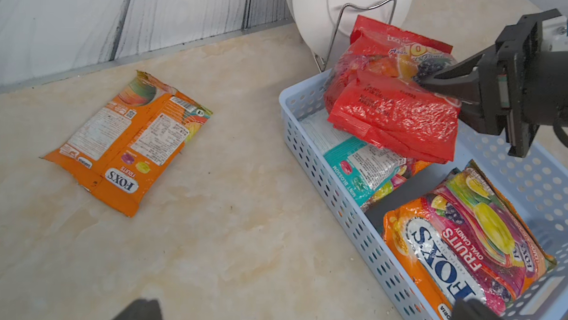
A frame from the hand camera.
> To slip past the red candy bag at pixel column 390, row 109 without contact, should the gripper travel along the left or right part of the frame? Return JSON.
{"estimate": "left"}
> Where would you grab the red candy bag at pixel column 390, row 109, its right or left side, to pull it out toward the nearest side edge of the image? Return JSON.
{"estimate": "right"}
